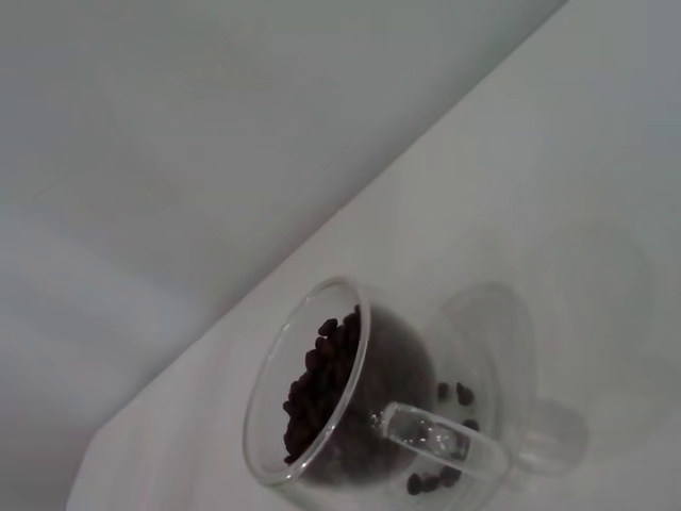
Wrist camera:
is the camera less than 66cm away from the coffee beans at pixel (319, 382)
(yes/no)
Yes
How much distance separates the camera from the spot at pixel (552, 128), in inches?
~12.2in
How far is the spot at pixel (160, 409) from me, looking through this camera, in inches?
~25.5in
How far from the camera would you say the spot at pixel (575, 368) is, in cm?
~23.4cm
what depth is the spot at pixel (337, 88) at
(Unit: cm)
~44.2cm
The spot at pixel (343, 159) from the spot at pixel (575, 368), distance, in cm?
~28.8cm
